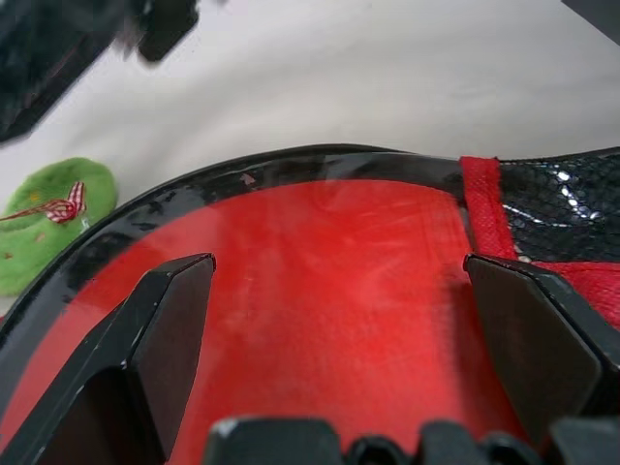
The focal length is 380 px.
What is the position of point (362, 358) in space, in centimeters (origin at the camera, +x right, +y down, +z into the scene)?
(1.4, 3.3, 10.0)

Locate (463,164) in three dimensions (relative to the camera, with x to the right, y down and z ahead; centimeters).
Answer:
(5.2, -2.4, 12.9)

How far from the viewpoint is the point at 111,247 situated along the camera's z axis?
15.5cm

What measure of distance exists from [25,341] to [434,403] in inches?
5.33

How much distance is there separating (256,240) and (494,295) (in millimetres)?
80

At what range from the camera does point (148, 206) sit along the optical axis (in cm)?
16.4

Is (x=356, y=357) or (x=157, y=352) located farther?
(x=356, y=357)

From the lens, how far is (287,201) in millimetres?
146

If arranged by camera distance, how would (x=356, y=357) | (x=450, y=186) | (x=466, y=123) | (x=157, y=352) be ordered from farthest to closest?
1. (x=466, y=123)
2. (x=450, y=186)
3. (x=356, y=357)
4. (x=157, y=352)

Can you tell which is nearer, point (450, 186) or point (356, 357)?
point (356, 357)

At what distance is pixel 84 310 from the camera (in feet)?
0.449

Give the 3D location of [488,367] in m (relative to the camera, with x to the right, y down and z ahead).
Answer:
(0.043, 0.032, 0.091)

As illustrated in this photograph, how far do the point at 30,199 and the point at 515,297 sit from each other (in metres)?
0.240

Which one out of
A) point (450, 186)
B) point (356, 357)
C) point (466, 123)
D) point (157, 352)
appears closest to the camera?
point (157, 352)

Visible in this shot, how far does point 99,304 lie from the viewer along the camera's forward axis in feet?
0.449

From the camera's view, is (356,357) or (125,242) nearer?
(356,357)

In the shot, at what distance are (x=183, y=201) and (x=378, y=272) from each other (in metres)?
0.091

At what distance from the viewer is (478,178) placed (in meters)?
0.124

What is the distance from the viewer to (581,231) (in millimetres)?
106

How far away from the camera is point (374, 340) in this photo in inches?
4.04

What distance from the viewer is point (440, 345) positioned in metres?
0.098

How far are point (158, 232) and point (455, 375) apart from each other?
12.0 cm

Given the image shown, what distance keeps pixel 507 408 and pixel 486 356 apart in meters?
0.012
